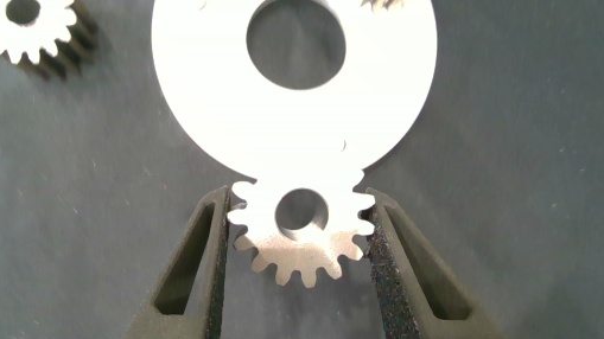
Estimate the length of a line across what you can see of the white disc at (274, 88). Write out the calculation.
Actual span ~ 13.3 cm
Edges: (161, 88), (428, 88)
Span in the image = 428 - 161 = 267 px
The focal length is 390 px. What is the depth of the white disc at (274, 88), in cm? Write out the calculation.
Distance = focal length * actual span / span in the image = 390 * 13.3 / 267 = 19.4 cm
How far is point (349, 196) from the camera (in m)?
0.109
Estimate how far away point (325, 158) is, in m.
0.109
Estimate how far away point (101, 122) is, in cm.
18.5
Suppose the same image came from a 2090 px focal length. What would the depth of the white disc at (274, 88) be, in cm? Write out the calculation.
Distance = focal length * actual span / span in the image = 2090 * 13.3 / 267 = 104.1 cm
